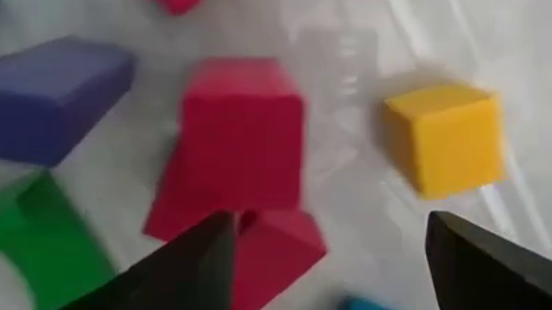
- Excluding the object nearer the left edge of the view, which one remains, the yellow cube near column 445, row 139 or the green arch?
- the yellow cube
- To push the red block near column 244, row 133 away from the green arch, should I put my hand on the right or left side of the red block near column 244, row 133, as seen from the camera?
- left
- If I want to set a napkin beside the yellow cube near column 445, row 139 on the side away from the purple block near column 27, row 95, which side of the yellow cube near column 445, row 139 is that in the image, left or right?
- right
- Does dragging the purple block near column 27, row 95 leftward take it away from the middle of the image?
- yes
- Cutting a taut straight cable from the camera to each object, which object, the red block near column 244, row 133 or the green arch, gets the longer cable?
- the green arch
- Does the red block near column 244, row 133 fail to be farther from the lens than the green arch?
- yes
